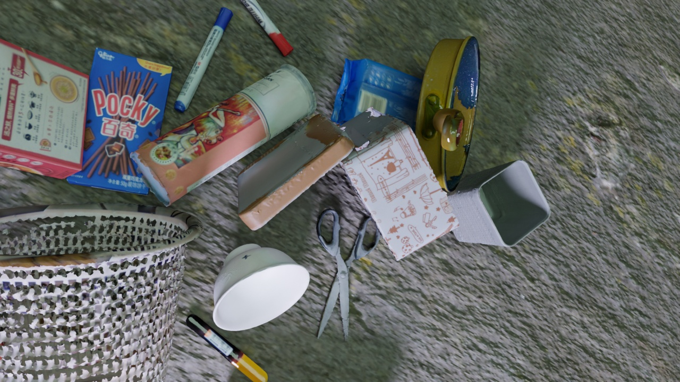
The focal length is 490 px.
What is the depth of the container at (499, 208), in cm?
67.2
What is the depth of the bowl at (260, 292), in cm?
57.2
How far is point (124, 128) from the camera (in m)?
0.548
